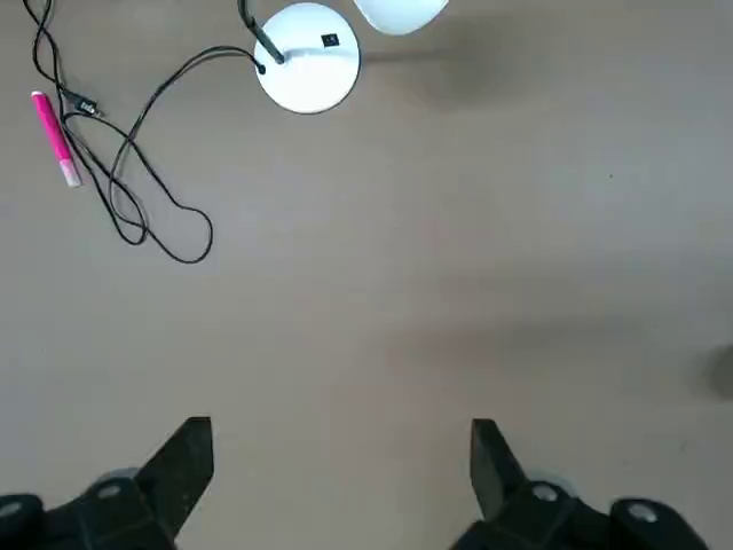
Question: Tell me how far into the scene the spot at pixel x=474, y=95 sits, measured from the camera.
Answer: Approximately 59.3 cm.

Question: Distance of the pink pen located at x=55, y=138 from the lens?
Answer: Approximately 60.7 cm.

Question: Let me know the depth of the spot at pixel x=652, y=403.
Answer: Approximately 62.5 cm.

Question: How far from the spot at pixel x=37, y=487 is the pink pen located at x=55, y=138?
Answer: Approximately 51.8 cm.

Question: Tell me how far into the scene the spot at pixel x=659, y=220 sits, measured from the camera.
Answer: Approximately 60.1 cm.

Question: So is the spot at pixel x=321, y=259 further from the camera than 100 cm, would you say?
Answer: No.

